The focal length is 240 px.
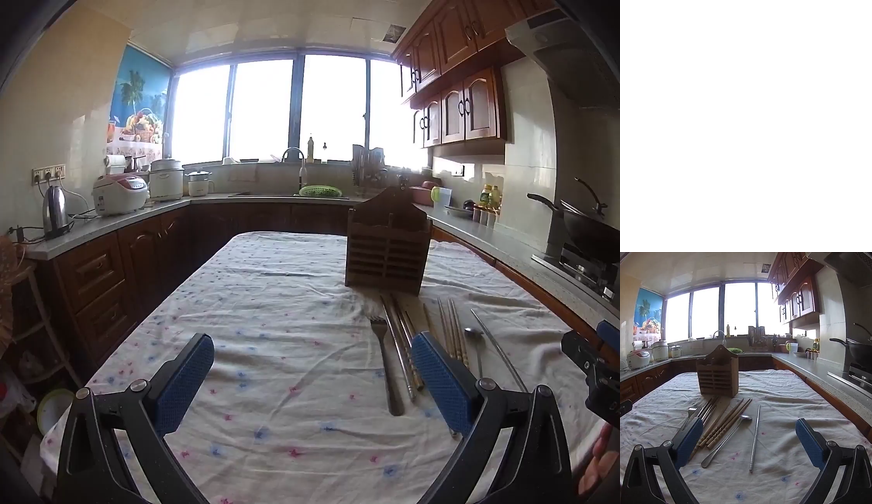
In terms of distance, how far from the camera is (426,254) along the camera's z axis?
0.378m

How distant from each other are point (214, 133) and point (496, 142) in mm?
2283

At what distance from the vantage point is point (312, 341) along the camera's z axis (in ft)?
0.920

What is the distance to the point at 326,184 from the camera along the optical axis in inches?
74.52

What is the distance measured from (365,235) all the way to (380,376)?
0.240 meters

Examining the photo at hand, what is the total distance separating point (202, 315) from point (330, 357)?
19.3cm

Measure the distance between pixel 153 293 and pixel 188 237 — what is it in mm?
510

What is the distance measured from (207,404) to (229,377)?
4.0 centimetres

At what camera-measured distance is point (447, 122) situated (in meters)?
1.176

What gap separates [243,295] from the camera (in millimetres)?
379

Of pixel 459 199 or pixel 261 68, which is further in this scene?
pixel 261 68

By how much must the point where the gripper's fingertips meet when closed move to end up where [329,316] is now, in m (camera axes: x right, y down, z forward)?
(0.023, 0.039, 0.206)

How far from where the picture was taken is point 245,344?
264mm

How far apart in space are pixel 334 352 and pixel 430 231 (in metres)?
0.253

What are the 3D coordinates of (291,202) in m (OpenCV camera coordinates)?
(-0.143, -0.383, 1.438)

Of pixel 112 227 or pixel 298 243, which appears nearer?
pixel 298 243

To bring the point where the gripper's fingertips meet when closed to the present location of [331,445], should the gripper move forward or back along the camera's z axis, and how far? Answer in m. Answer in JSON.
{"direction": "forward", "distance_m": 0.020}

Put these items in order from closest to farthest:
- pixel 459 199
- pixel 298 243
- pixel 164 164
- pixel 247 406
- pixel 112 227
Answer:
pixel 247 406 → pixel 298 243 → pixel 112 227 → pixel 164 164 → pixel 459 199

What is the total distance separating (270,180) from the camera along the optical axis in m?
1.878

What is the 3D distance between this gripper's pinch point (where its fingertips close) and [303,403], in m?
0.111

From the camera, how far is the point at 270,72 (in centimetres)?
170.9

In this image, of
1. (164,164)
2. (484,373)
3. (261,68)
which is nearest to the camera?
(484,373)

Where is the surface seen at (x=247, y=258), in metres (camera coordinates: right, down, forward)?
(-0.158, -0.017, 0.549)

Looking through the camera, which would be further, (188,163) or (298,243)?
(188,163)

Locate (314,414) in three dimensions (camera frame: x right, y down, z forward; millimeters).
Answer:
(1, 131, 182)

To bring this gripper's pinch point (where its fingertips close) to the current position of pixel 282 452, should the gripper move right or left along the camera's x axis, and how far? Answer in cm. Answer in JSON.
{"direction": "left", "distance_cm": 2.4}

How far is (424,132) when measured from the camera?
1.533m
